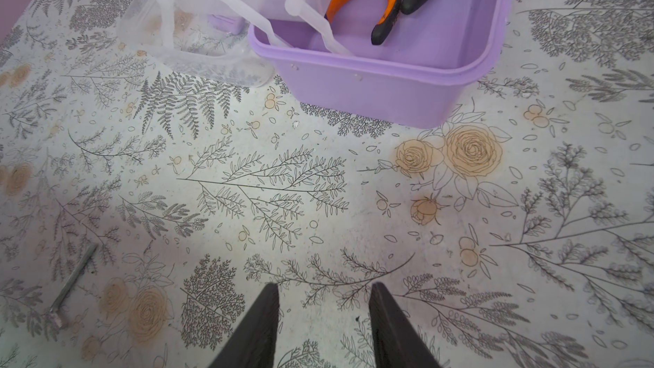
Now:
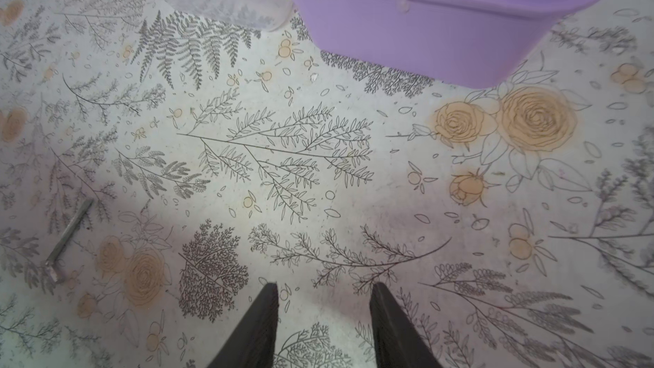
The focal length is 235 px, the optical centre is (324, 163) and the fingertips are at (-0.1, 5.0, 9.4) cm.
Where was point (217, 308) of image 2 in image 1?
[217, 336]
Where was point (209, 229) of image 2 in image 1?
[208, 263]
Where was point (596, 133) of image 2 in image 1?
[517, 159]
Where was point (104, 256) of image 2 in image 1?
[108, 297]
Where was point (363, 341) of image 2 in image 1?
[348, 352]
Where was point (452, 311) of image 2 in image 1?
[419, 316]
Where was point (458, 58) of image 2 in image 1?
[404, 109]
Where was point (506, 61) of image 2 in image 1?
[439, 111]
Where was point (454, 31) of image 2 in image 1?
[396, 93]
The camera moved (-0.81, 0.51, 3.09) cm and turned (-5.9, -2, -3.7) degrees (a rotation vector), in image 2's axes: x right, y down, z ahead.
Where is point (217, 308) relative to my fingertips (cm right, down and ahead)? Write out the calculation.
In image 1: (217, 336)
Lens distortion: small, but non-square pixels can throw off triangulation
Depth by eye ≈ 16.2 cm
Right of the camera ≈ -7.4 cm
Down from the camera ≈ 9.4 cm
Offset = (right, down, depth) - fingertips = (-7.4, 9.4, 16.2) - (-0.1, 5.0, 9.4) = (-7.3, 4.4, 6.8) cm
If I closed now, would that point be between the fingertips? no
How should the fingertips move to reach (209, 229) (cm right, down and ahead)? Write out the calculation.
In image 1: (208, 263)
Lens distortion: small
With the camera's turn undone = (208, 263) rotated by (5.9, 2, 3.7) degrees = (217, 227)
Disparity in x = 217 - 209 = 8 px, too small to triangulate
Depth by eye ≈ 17.6 cm
Right of the camera ≈ -8.6 cm
Down from the camera ≈ 4.7 cm
Offset = (right, down, depth) - fingertips = (-8.6, 4.7, 17.6) - (-0.1, 5.0, 9.4) = (-8.5, -0.3, 8.2) cm
If I closed now, would that point be between the fingertips? no
